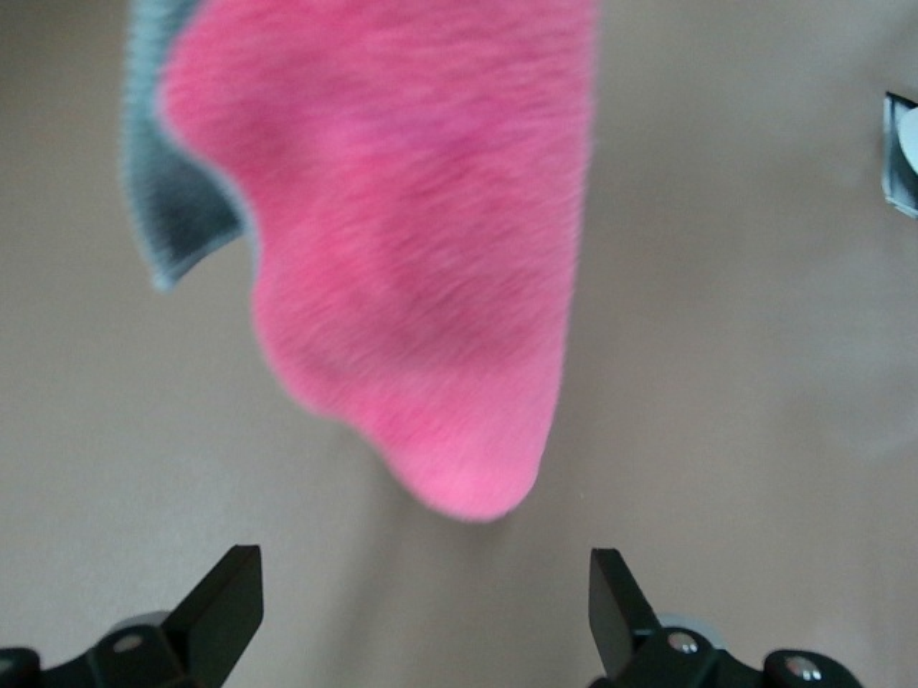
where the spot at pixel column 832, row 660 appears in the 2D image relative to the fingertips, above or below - below
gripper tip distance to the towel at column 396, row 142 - 11.6 centimetres
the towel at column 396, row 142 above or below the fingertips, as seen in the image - above
